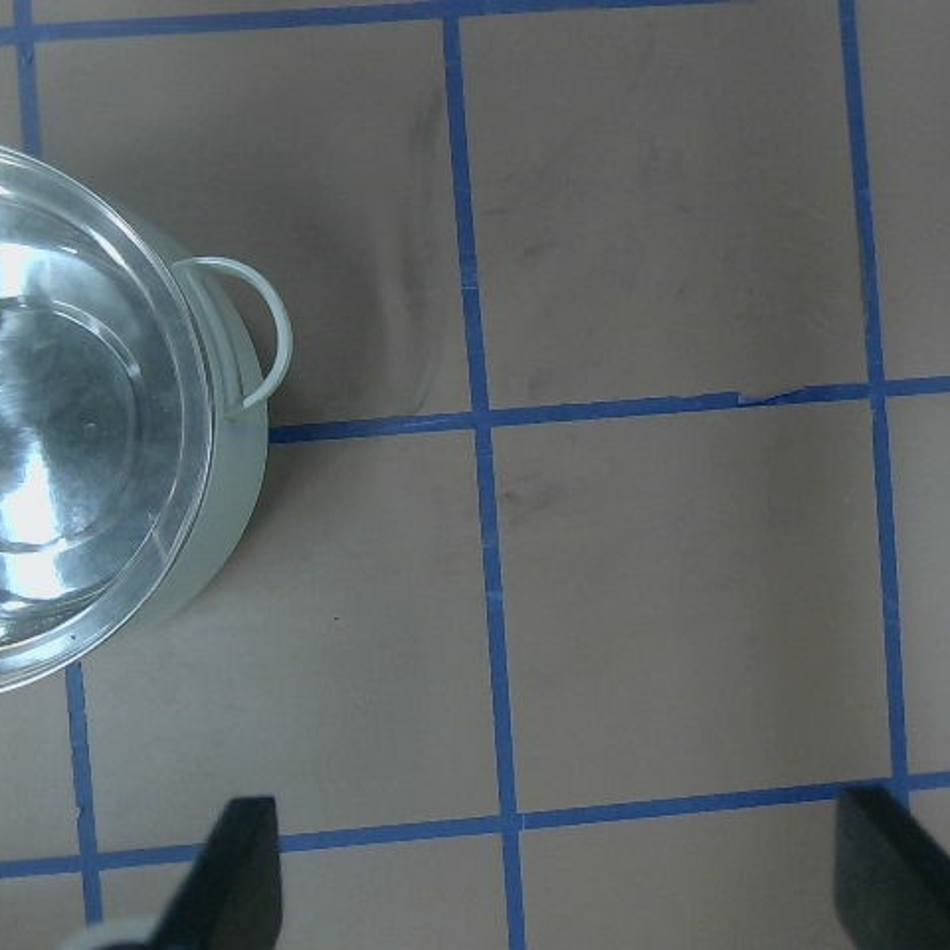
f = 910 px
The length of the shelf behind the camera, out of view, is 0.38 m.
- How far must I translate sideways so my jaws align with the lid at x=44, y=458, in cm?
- 24.4 cm left.
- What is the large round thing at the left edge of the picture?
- It is a pale pot with a see-through or shiny lid on top.
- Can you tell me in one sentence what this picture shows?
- A pot with a shiny lid and a looped side handle sits at the left on a brownish surface marked with a grid of blue tape, with two dark gripper fingers showing at the bottom.
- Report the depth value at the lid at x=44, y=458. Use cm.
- 48.2 cm.
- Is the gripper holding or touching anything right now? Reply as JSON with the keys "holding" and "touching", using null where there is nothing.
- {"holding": null, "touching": null}
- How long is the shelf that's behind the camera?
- The shelf is 0.38 m long.
